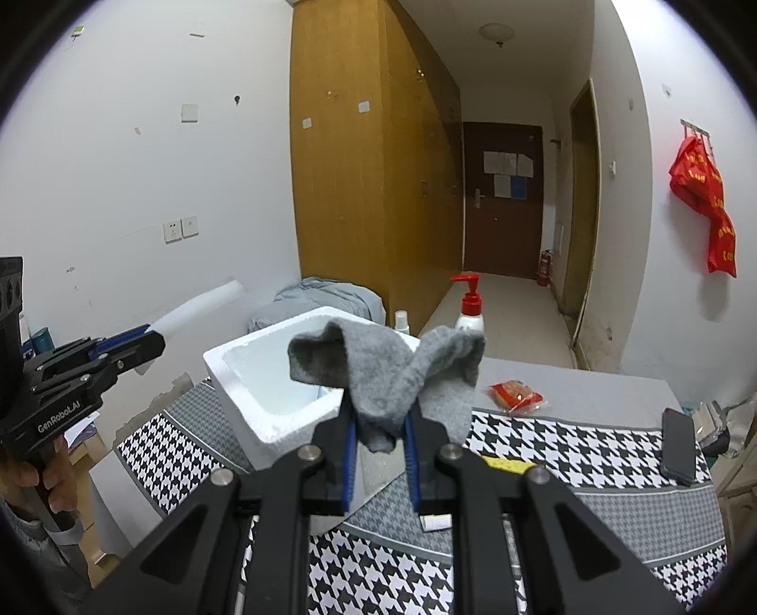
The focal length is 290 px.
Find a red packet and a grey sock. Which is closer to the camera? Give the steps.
Red packet: pixel (515, 395), depth ≈ 39.2 cm
Grey sock: pixel (383, 373), depth ≈ 10.1 cm
Compare the depths: 10.1 < 39.2
Answer: grey sock
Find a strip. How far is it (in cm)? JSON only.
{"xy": [198, 310], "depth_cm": 17.5}
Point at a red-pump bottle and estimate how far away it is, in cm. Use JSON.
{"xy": [469, 308], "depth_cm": 36.3}
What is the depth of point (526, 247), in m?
3.282
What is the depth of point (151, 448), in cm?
31.7
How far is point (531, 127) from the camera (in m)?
2.597
